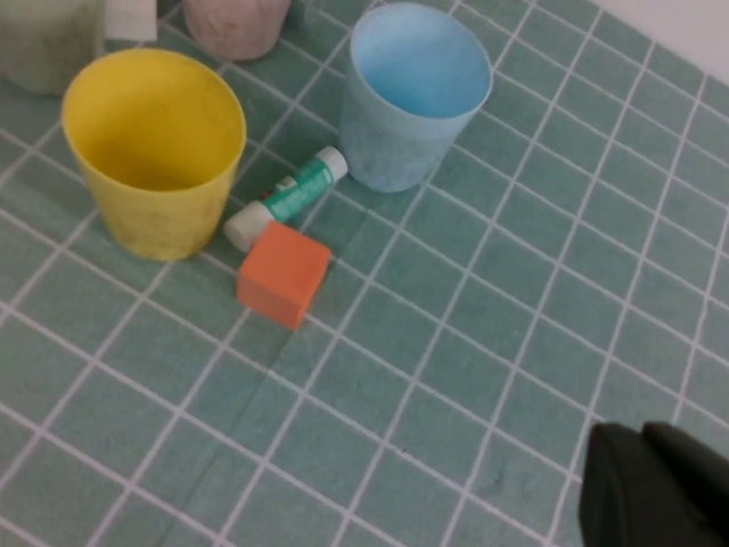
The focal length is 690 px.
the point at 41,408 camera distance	332 millimeters
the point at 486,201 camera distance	451 millimeters
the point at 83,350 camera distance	347 millimeters
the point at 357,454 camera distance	357 millimeters
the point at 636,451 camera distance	100 millimeters
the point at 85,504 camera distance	320 millimeters
